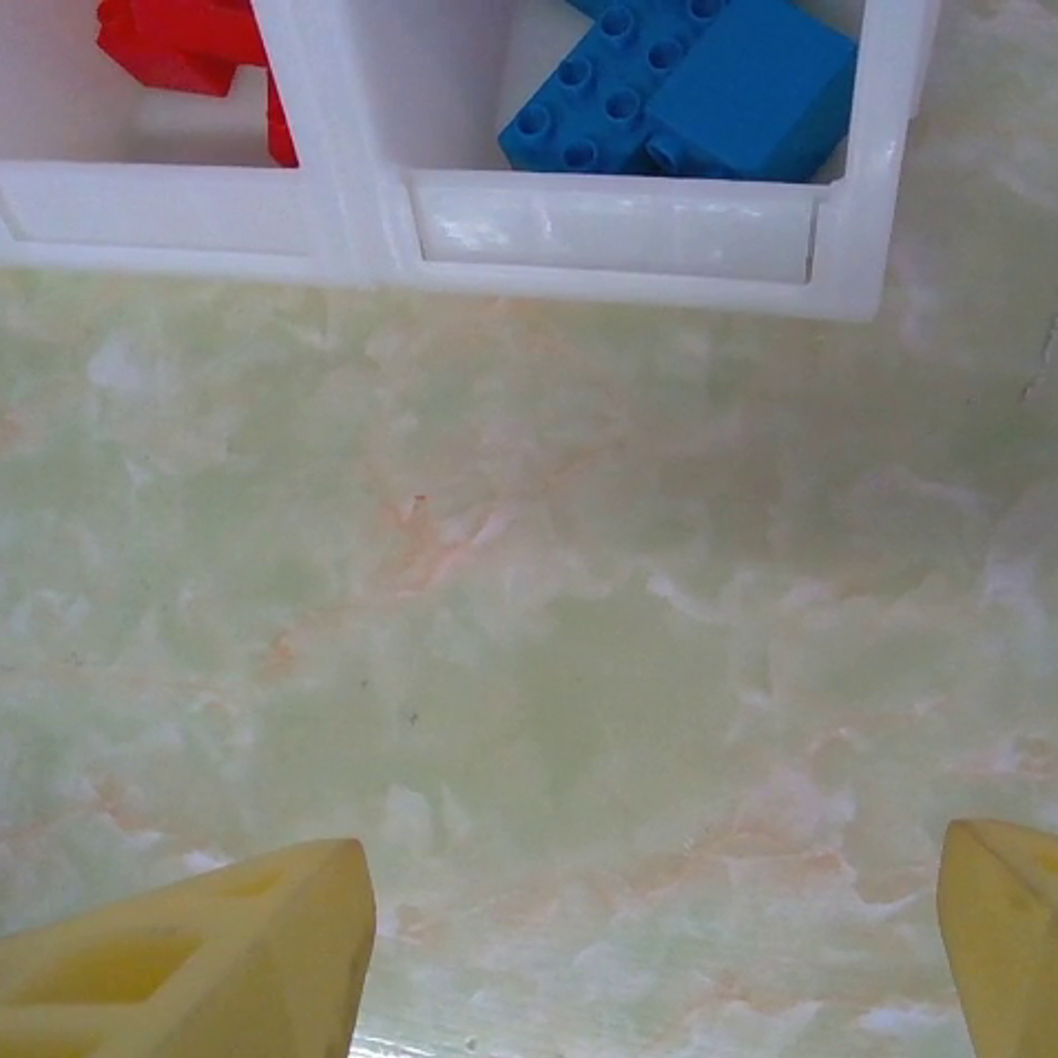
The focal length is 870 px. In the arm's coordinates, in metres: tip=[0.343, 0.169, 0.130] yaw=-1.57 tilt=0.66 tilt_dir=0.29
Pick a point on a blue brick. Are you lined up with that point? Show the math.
Blue brick: at (755, 105)
Where the gripper would land if lowered straight down: (757, 777)
Gap right in the picture: about 0.010 m
Gap up in the picture: about 0.149 m
Picture right, in the arm's axes = (cos(yaw), sin(yaw)) = (cos(-1.57), sin(-1.57)) = (0.001, -1.000)
Picture up, in the arm's axes = (-sin(yaw), cos(yaw)) = (1.000, 0.001)
Move = gap right * picture right + gap up * picture up = 0.010 * (0.001, -1.000) + 0.149 * (1.000, 0.001) = (0.149, -0.010) m
Goal = tip + move = (0.343, 0.169) + (0.149, -0.010) = (0.492, 0.159) m
Distance to move = sqrt(0.149^2 + (-0.010)^2) = 0.149 m
Lined up (within 0.02 m)? 0.149 >= 0.02, so no
